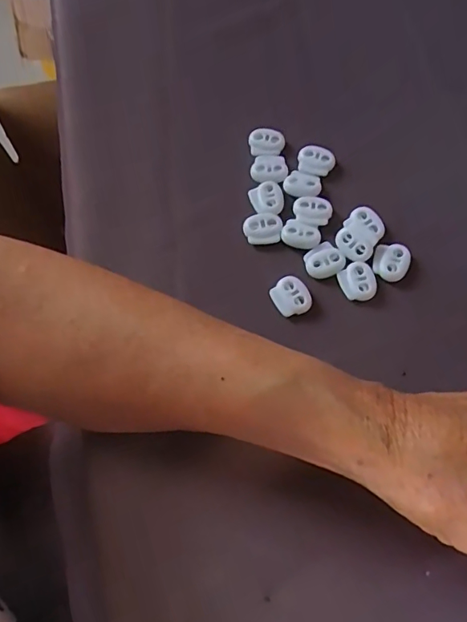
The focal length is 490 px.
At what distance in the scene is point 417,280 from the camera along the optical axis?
10.78 inches

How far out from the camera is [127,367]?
20.3 cm

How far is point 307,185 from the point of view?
11.60 inches

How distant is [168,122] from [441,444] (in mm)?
258

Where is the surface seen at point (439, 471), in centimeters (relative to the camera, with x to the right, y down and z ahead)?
(7.0, 5.5, 16.8)

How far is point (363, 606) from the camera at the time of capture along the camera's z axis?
214 millimetres

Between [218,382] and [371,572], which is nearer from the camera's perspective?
[218,382]

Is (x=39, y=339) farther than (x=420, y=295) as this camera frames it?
No

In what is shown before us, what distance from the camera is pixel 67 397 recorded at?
0.701 feet

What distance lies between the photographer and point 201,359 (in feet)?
0.653

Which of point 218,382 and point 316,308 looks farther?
point 316,308

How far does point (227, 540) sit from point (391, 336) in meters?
0.133

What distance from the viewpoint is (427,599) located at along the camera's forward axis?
0.700ft

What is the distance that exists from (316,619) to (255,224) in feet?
0.649

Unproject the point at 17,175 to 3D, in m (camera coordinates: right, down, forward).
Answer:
(-0.333, -0.208, 0.760)

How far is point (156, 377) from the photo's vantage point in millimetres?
200

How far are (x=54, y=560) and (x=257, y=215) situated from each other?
0.242 meters

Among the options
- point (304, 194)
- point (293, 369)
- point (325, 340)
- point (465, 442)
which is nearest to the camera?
point (465, 442)

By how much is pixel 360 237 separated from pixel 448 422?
129 millimetres

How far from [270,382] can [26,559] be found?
0.699ft

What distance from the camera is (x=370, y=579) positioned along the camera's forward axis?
0.218 metres

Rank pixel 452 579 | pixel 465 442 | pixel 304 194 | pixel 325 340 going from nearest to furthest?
1. pixel 465 442
2. pixel 452 579
3. pixel 325 340
4. pixel 304 194

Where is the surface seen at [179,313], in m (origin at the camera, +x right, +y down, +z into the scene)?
(-0.023, 0.001, 0.213)
